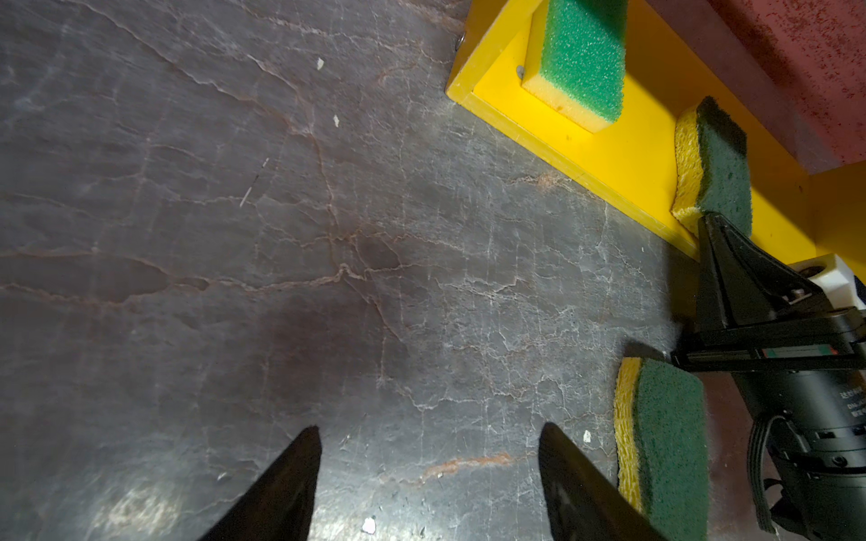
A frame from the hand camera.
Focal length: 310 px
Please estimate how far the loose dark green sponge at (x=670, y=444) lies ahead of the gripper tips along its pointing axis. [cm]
6.4 cm.
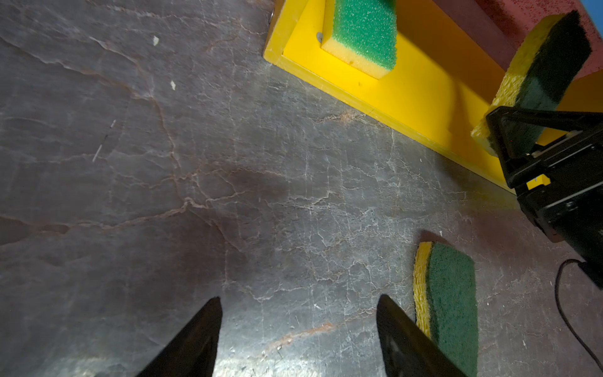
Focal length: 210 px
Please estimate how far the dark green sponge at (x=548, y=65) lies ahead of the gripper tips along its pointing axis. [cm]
15.6 cm.
